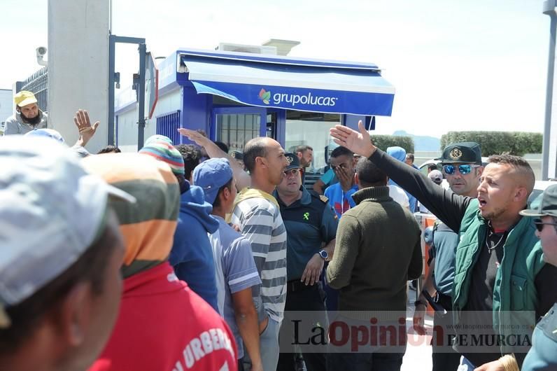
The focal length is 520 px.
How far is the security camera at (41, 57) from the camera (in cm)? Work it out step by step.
Opposite edges: (41, 46), (41, 66)
Real span ≈ 24.7 cm
Span in pixels = 66 - 46 = 20 px
Distance from the camera = focal length × real span / span in pixels = 520 × 24.7 / 20 = 642.2 cm
